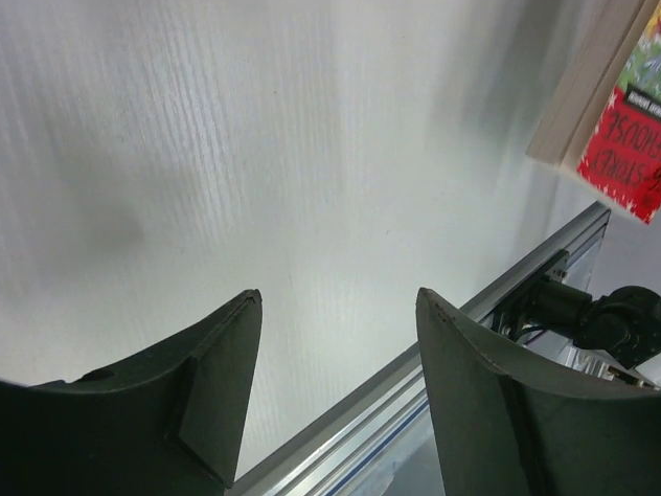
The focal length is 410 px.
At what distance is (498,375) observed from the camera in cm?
7.3

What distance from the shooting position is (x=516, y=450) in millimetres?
64

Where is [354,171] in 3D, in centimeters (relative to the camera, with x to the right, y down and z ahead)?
(1.3, -4.3, 23.0)

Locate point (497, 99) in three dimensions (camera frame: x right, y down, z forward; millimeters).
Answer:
(129, -114, 312)

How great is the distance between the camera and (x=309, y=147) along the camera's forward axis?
0.663 ft

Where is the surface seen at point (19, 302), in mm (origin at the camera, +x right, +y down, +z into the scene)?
(-106, 19, 139)

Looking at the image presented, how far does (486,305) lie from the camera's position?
44.5 centimetres

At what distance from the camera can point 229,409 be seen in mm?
108

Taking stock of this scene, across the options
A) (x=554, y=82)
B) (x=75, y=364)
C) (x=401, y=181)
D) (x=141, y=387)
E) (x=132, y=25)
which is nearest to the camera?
(x=141, y=387)

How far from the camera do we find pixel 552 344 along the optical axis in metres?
0.72

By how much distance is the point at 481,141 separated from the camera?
31.8cm

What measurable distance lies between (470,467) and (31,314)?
0.486 feet

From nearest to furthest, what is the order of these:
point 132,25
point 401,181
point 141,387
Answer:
1. point 141,387
2. point 132,25
3. point 401,181

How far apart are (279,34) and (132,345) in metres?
0.15

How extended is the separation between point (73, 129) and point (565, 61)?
0.41 meters

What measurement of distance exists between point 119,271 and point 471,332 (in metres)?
0.13

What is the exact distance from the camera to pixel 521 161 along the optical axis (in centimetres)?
38.2

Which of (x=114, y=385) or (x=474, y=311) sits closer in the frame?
(x=114, y=385)

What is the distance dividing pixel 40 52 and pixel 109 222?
0.06m

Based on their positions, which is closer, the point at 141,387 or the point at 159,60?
the point at 141,387

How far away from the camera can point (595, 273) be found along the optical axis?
77.1 centimetres

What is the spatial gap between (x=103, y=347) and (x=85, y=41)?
113 millimetres

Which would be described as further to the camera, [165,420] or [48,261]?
[48,261]
